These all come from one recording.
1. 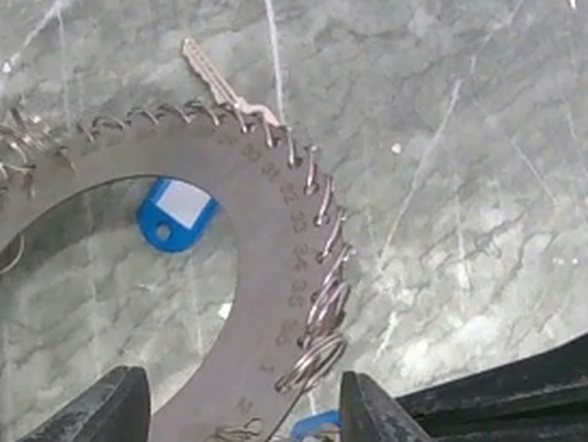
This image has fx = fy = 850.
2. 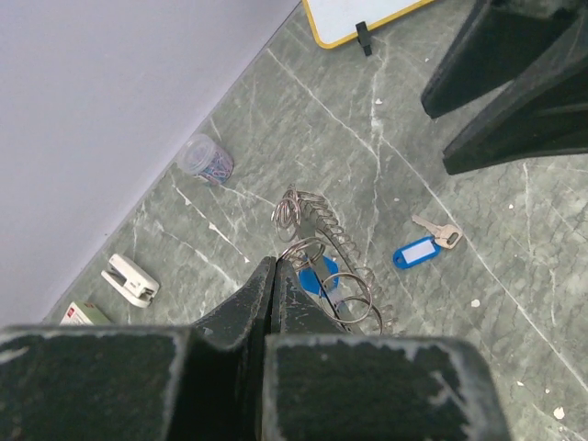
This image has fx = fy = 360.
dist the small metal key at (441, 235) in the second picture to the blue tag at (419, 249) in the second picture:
3 cm
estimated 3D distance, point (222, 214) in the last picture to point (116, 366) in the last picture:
48 cm
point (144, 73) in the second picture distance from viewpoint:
53 cm
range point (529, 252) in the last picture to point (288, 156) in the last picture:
30 cm
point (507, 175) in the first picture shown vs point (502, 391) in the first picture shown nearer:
Point (502, 391) in the first picture shown
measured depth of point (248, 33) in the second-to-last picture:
32 cm
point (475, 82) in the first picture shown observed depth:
36 cm
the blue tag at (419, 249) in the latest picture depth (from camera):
36 cm
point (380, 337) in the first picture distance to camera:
32 cm
